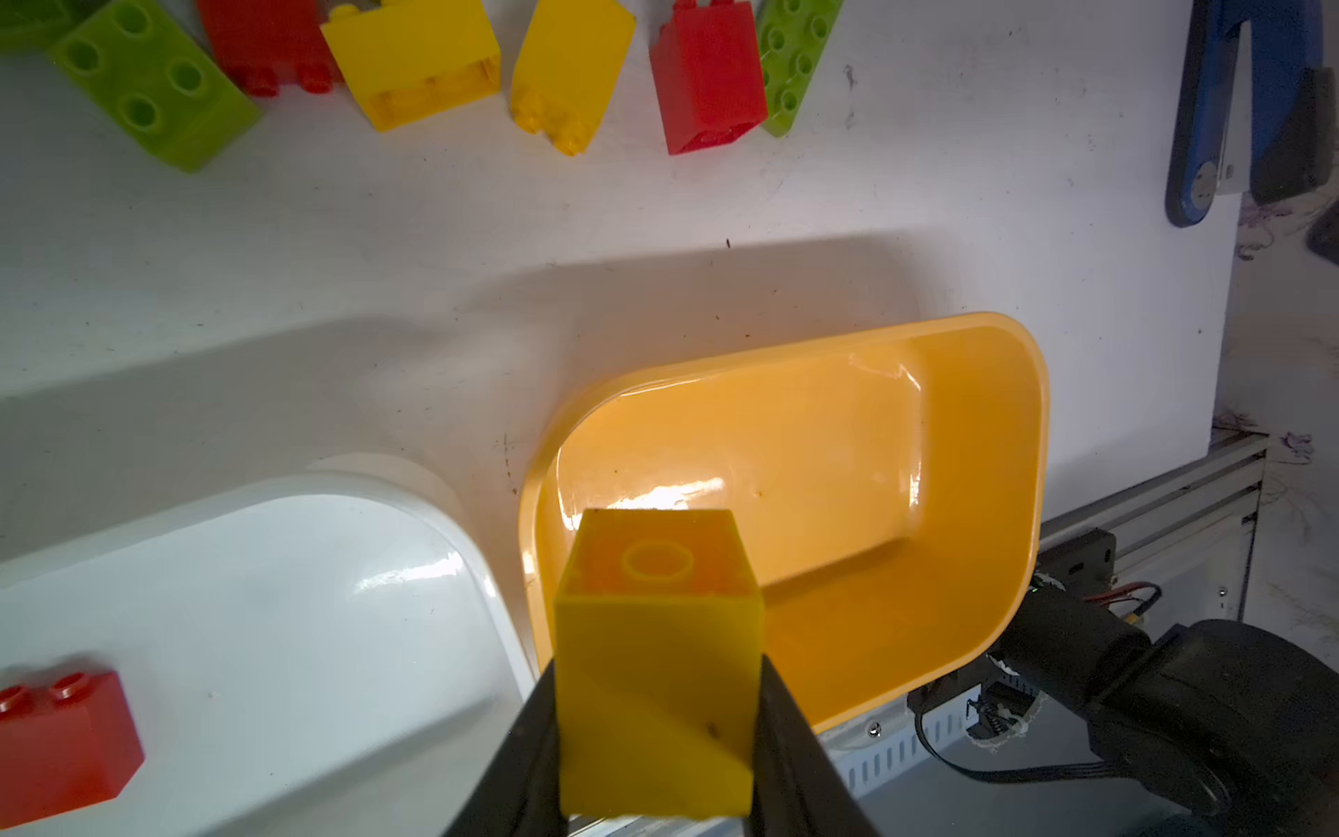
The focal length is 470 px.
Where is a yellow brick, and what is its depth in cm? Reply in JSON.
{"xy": [657, 605], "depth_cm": 7.0}
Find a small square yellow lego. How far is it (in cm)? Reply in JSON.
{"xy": [579, 39], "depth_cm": 16.2}
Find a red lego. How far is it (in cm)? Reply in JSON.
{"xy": [704, 54], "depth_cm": 17.5}
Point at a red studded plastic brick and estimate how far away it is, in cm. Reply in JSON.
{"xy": [267, 39], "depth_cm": 14.9}
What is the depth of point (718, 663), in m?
0.072
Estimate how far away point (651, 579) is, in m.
0.075
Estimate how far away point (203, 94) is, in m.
0.143
